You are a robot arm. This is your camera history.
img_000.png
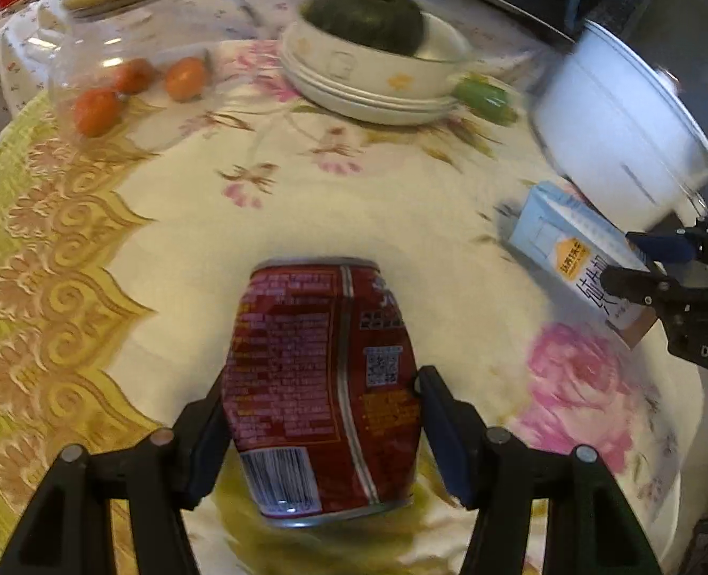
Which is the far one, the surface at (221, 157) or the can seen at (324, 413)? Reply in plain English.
Checking the surface at (221, 157) against the can seen at (324, 413), the farther from the camera turns out to be the surface at (221, 157).
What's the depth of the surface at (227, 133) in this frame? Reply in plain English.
In camera coordinates, the surface at (227, 133) has a depth of 20.8 centimetres.
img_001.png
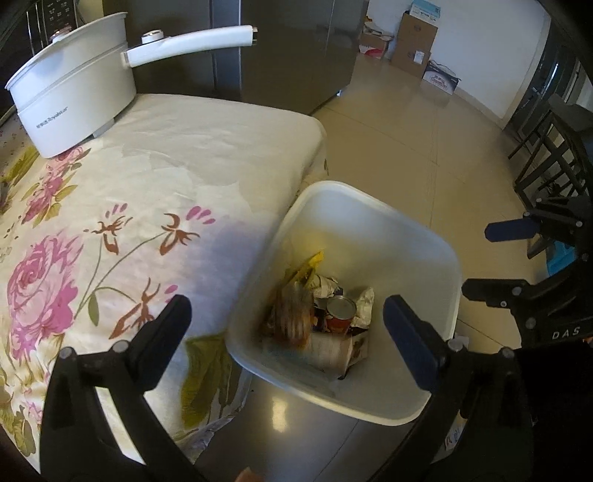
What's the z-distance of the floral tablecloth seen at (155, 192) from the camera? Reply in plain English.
The floral tablecloth seen at (155, 192) is at a depth of 17.8 centimetres.
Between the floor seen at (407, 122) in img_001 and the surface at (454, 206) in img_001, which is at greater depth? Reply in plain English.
Between the floor seen at (407, 122) in img_001 and the surface at (454, 206) in img_001, the greater distance from the camera belongs to the floor seen at (407, 122) in img_001.
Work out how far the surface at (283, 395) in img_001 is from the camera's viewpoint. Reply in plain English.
The distance from the camera to the surface at (283, 395) in img_001 is 35.2 centimetres.
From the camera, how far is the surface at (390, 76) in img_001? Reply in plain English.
The camera sees the surface at (390, 76) in img_001 at a depth of 132.6 centimetres.
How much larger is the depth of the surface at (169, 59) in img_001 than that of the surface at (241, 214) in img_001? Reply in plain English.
From the camera, the surface at (169, 59) in img_001 is more distant than the surface at (241, 214) in img_001 by 18.7 centimetres.
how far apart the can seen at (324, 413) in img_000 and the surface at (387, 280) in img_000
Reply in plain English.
Between the can seen at (324, 413) in img_000 and the surface at (387, 280) in img_000, the distance is 11.1 centimetres.
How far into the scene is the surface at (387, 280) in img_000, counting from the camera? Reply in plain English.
The picture puts the surface at (387, 280) in img_000 at a depth of 18.9 centimetres.
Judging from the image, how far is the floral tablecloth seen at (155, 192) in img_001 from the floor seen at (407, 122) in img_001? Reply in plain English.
Going straight from the floral tablecloth seen at (155, 192) in img_001 to the floor seen at (407, 122) in img_001 covers 113.2 centimetres.
